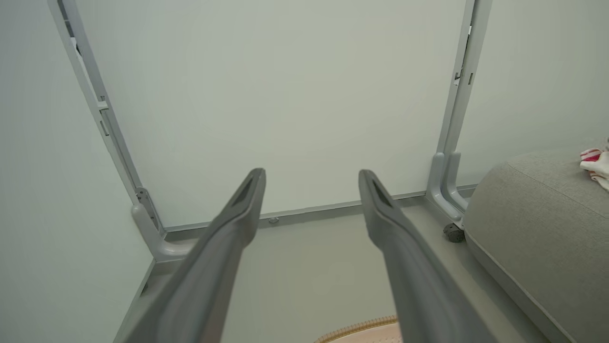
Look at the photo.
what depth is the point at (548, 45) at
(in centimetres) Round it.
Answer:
That's 66cm.
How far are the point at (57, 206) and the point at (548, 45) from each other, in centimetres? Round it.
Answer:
125cm
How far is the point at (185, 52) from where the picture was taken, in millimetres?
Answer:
Around 524mm.
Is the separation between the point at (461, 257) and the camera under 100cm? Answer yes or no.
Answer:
Yes
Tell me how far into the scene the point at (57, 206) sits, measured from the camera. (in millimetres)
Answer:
The camera is 351mm from the point at (57, 206).
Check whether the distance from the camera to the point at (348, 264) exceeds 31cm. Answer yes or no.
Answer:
Yes
